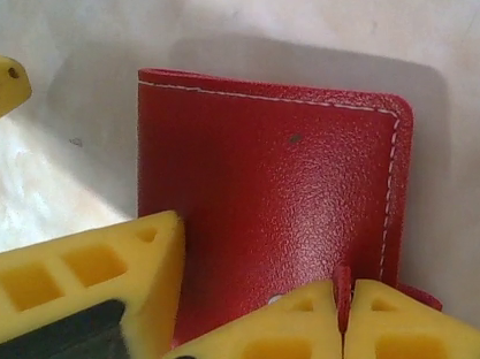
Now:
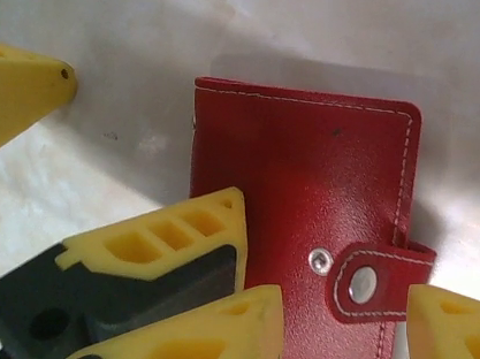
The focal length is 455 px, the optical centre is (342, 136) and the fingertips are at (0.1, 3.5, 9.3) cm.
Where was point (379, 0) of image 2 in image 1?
out of view
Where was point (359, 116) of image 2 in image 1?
[327, 116]
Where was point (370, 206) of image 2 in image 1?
[344, 241]
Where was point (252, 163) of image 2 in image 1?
[199, 179]
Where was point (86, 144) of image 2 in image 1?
[57, 150]
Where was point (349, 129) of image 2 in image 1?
[315, 134]
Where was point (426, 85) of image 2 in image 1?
[425, 69]
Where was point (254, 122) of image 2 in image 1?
[202, 122]
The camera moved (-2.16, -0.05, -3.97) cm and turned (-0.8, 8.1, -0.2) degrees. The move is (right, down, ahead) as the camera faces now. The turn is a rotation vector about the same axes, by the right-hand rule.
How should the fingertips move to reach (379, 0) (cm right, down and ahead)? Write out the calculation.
In image 1: out of view, so can't triangulate
Estimated depth ≈ 13.9 cm
Right of the camera = (x − centre x) × depth ÷ focal length = (379 − 342) × 13.9 ÷ 455 = 1.1 cm
Down from the camera = (y − centre y) × depth ÷ focal length = (0 − 136) × 13.9 ÷ 455 = -4.2 cm
Offset = (right, down, depth) − fingertips = (1.1, -4.2, 13.9) − (0.1, 3.5, 9.3) = (1.0, -7.7, 4.6) cm
Between the fingers? no
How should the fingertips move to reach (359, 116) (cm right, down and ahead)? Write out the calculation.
In image 1: (327, 116)
Lens distortion: small
Corrected for the turn = (327, 116) rotated by (0.8, -8.1, 0.2) degrees = (262, 109)
Parallax in x = 262 − 359 = -97 px
Pixels from centre = 262 − 342 = -80 px
Depth = (focal length × move right − pixels from centre × move ahead) ÷ parallax = (455 × (-2.16) − (-80) × (-3.97)) ÷ (-97) = (-982.8 − 317.6) ÷ (-97) = -1300.4 ÷ (-97) = 13.4 cm
Right of the camera = (x − centre x) × depth ÷ focal length = (359 − 342) × 13.4 ÷ 455 = 0.5 cm
Down from the camera = (y − centre y) × depth ÷ focal length = (116 − 136) × 13.4 ÷ 455 = -0.6 cm
Offset = (right, down, depth) − fingertips = (0.5, -0.6, 13.4) − (0.1, 3.5, 9.3) = (0.4, -4.1, 4.1) cm
Between the fingers? no
